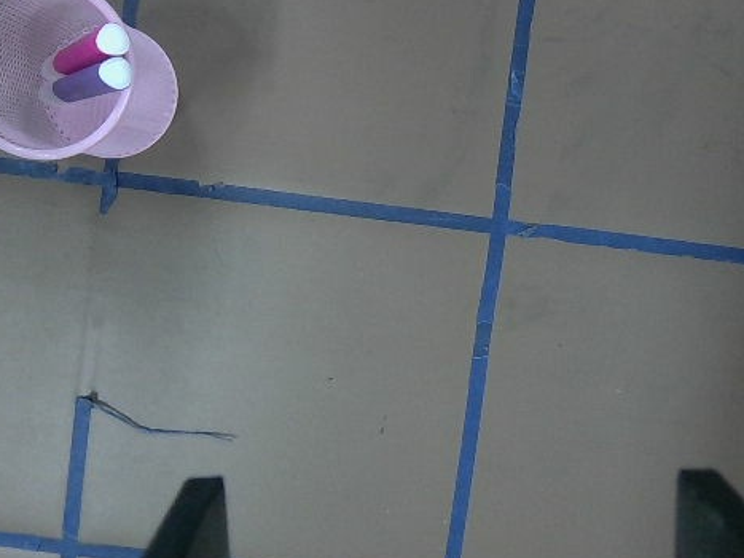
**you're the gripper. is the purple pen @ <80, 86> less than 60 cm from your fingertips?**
yes

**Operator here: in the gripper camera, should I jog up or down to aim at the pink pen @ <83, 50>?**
up

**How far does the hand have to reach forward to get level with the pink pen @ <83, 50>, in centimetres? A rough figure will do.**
22 cm

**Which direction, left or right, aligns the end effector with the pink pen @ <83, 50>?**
left

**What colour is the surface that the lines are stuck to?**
The surface is a greyish brown.

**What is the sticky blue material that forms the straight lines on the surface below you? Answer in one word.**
Tape

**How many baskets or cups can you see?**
You can see one.

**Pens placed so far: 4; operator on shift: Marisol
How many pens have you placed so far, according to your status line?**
4 pens

